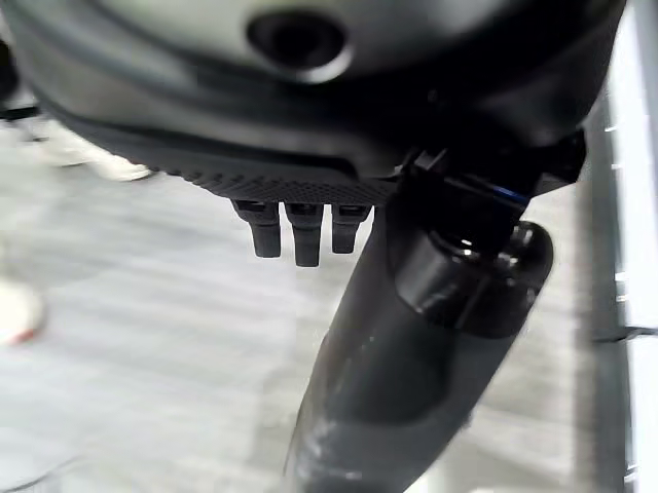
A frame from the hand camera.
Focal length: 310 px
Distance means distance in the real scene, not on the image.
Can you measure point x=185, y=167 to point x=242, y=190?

Straight line: 0.016 metres.

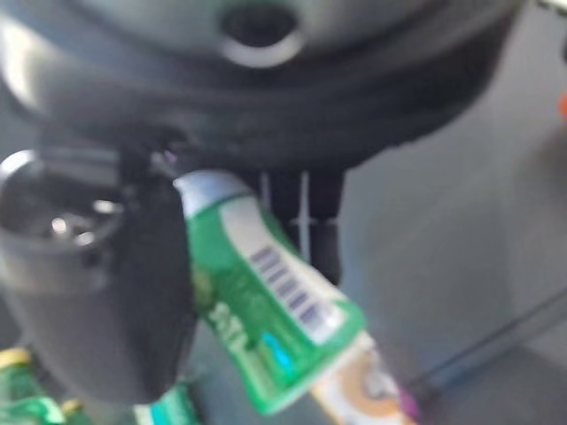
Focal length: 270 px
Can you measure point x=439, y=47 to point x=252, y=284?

Straight line: 0.066 metres.

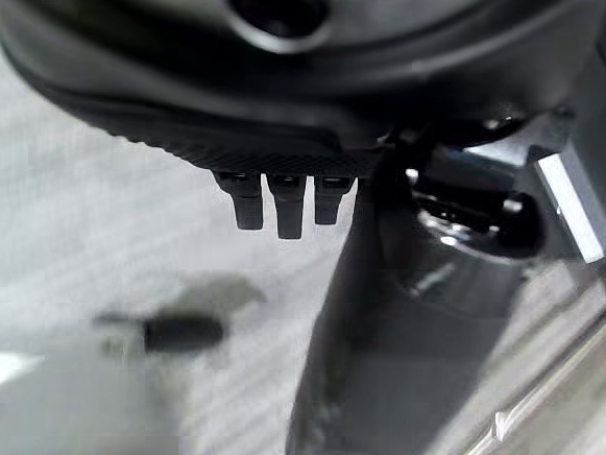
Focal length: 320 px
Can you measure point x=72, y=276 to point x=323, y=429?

Straight line: 0.592 metres.

